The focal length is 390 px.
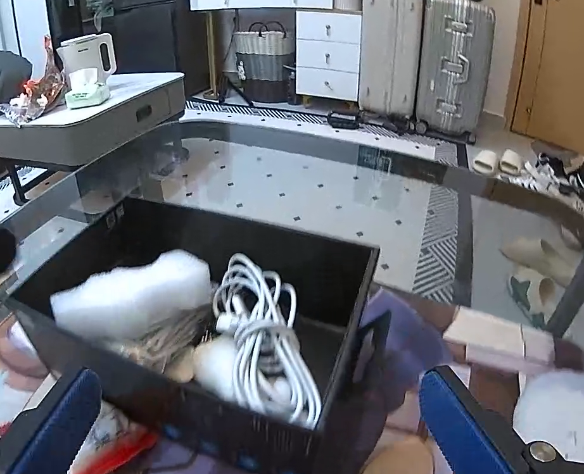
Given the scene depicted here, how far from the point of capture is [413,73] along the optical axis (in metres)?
1.737

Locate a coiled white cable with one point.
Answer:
[263, 330]

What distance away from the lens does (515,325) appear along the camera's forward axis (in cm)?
26.5

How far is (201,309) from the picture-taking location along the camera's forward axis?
0.222 meters

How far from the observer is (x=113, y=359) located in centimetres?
14.6

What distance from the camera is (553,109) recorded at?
189.4 centimetres

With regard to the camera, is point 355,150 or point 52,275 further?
point 355,150

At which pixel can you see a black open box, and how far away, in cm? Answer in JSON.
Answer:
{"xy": [141, 228], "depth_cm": 26.1}

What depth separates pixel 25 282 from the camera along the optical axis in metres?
0.178

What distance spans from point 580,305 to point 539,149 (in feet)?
6.747

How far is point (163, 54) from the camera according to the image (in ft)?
6.860

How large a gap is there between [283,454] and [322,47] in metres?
2.030

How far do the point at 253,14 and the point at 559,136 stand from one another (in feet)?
6.717

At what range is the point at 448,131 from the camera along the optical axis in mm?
1809

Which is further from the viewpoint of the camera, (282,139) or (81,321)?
(282,139)

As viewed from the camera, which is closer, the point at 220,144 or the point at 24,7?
the point at 220,144

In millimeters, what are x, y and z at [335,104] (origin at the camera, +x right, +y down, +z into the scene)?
(247, -733, 2066)

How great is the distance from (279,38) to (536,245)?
1.935 m

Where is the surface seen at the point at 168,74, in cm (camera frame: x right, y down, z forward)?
(-45.8, -62.8, 134.5)
